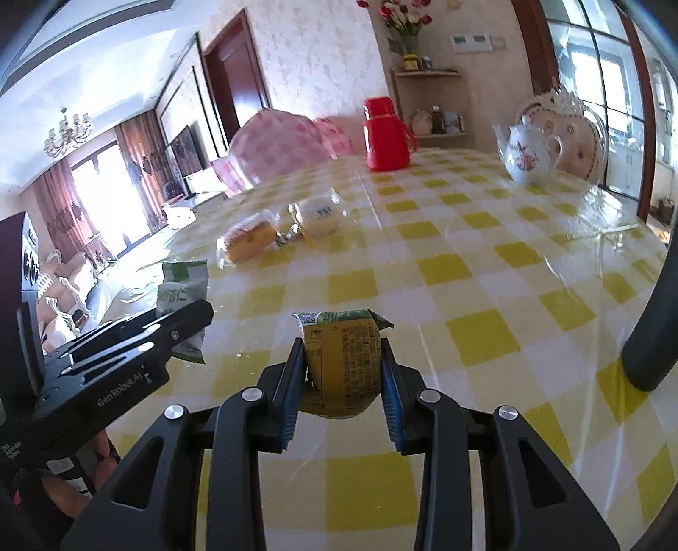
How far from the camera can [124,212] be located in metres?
3.64

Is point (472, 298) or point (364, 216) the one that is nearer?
point (472, 298)

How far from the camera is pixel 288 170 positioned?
1.27m

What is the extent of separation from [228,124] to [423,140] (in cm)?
205.7

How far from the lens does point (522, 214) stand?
37.1 cm

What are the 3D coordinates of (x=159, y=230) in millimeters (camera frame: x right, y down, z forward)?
(-3594, -1019, 4238)

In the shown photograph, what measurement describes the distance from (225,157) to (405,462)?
146.7 cm

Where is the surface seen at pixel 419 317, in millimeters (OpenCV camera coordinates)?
(77, 35, 244)

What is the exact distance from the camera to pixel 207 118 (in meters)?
2.29

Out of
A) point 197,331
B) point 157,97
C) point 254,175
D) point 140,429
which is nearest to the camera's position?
point 197,331

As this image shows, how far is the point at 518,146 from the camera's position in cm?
43.9

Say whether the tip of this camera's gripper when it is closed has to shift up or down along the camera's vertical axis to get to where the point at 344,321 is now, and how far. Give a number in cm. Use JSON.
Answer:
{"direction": "up", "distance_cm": 2.0}

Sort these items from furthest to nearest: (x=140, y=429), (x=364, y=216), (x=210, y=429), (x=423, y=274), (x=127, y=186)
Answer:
(x=127, y=186) → (x=364, y=216) → (x=423, y=274) → (x=140, y=429) → (x=210, y=429)

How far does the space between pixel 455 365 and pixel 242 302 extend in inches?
10.29

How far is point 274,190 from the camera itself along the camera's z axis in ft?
2.69

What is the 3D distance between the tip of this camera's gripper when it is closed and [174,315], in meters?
0.10

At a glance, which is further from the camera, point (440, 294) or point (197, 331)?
point (440, 294)

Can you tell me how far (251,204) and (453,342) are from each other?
69.4cm

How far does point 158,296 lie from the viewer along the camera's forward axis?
15.8 cm

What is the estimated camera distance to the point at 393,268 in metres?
0.32

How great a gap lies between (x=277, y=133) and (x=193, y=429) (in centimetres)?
149.1

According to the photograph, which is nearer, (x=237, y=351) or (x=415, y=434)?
(x=415, y=434)

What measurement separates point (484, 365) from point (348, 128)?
4.998ft

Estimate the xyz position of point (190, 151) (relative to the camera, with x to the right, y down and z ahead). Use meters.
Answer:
(-2.133, -1.847, 2.951)

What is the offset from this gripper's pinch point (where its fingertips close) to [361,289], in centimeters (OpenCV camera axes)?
(2.3, -2.8, 17.0)

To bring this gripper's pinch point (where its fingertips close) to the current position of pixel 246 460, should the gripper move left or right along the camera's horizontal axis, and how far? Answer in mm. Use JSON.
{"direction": "left", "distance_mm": 24}

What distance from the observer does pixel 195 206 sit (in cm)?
280.2
